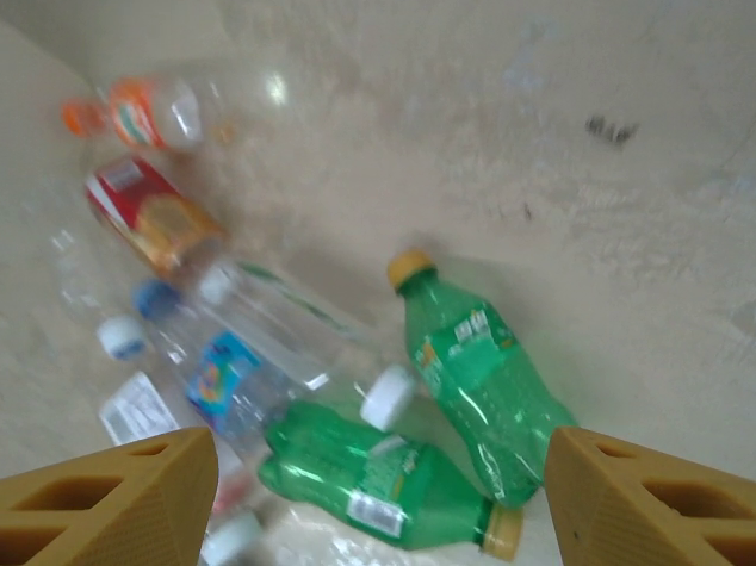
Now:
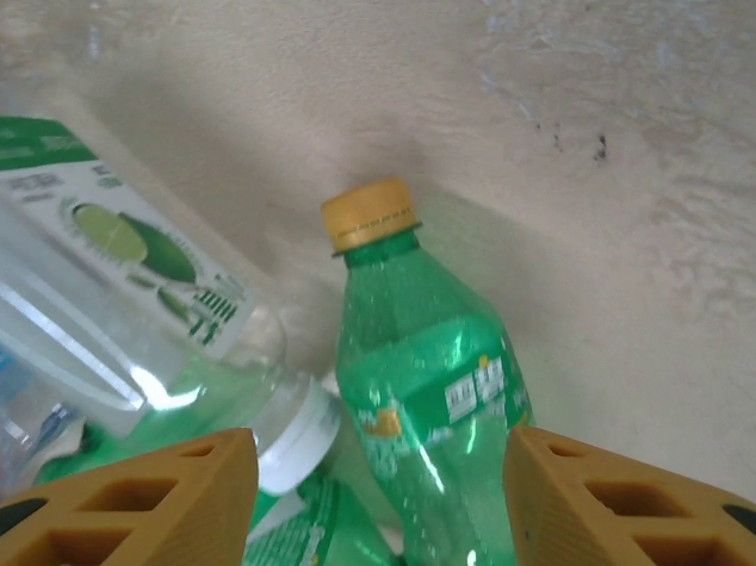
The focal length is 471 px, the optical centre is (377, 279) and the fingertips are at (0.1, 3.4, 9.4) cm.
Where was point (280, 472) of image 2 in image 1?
[380, 408]
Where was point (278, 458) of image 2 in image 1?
[377, 398]
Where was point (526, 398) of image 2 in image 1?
[511, 335]
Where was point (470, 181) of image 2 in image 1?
[464, 248]
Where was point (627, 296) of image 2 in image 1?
[581, 284]
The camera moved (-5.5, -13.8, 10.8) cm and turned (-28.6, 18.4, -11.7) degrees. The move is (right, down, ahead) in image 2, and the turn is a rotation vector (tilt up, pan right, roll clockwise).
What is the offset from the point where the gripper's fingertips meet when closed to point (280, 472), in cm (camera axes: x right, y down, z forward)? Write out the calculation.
Match in image 1: (380, 408)
Lens distortion: small
Corrected for the turn = (380, 408) rotated by (28.6, -18.4, 11.7) degrees = (219, 149)
Parallax in y = 149 − 472 = -323 px
Pixels from centre = 149 − 279 = -130 px
Depth = (focal length × move down − pixels from centre × move ahead) / parallax = (471 × (-13.8) − (-130) × 10.8) / (-323) = (-6499.8 − (-1404)) / (-323) = -5095.8 / (-323) = 15.8 cm
Right of the camera = (x − centre x) × depth / focal length = (280 − 377) × 15.8 / 471 = -3.3 cm
Down from the camera = (y − centre y) × depth / focal length = (472 − 279) × 15.8 / 471 = 6.5 cm
From the fingertips = (right, down, depth) − fingertips = (-3.3, 6.5, 15.8) − (0.1, 3.4, 9.4) = (-3.4, 3.1, 6.4) cm
Between the fingers? no
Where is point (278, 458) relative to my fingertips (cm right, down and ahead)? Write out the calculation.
Match in image 1: (377, 398)
Lens distortion: small
Corrected for the turn = (377, 398) rotated by (28.6, -18.4, 11.7) degrees = (217, 138)
Parallax in y = 138 − 458 = -320 px
Pixels from centre = 138 − 279 = -141 px
Depth = (focal length × move down − pixels from centre × move ahead) / parallax = (471 × (-13.8) − (-141) × 10.8) / (-320) = (-6499.8 − (-1522.8)) / (-320) = -4977 / (-320) = 15.6 cm
Right of the camera = (x − centre x) × depth / focal length = (278 − 377) × 15.6 / 471 = -3.3 cm
Down from the camera = (y − centre y) × depth / focal length = (458 − 279) × 15.6 / 471 = 5.9 cm
From the fingertips = (right, down, depth) − fingertips = (-3.3, 5.9, 15.6) − (0.1, 3.4, 9.4) = (-3.4, 2.5, 6.2) cm
Between the fingers? no
